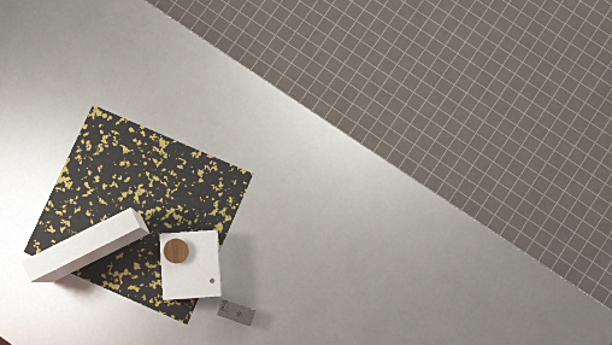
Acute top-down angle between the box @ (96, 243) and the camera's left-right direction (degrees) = 28
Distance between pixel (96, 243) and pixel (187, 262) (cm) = 16
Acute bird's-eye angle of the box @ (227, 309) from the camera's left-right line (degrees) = 18
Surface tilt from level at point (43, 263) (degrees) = 0
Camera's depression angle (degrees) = 78
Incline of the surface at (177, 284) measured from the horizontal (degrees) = 0
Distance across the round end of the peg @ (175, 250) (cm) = 4
